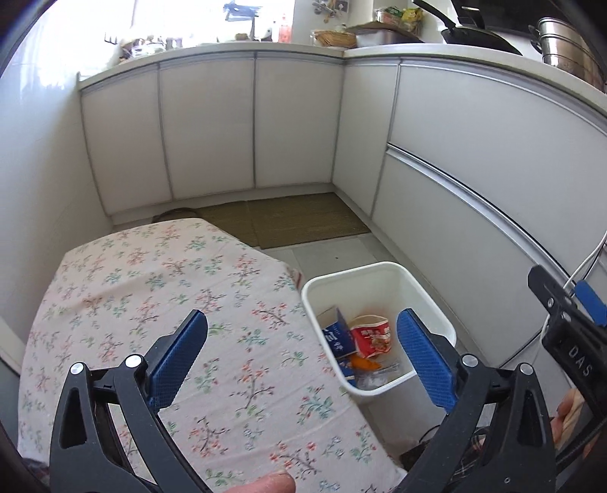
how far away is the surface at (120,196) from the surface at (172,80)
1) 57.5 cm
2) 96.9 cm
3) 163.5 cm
1)
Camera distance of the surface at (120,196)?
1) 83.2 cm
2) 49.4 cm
1)
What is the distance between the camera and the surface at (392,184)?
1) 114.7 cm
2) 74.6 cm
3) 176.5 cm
2)
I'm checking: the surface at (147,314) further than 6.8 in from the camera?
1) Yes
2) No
1)
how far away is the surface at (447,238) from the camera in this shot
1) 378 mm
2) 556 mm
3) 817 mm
2)
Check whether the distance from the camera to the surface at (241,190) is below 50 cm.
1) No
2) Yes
1)
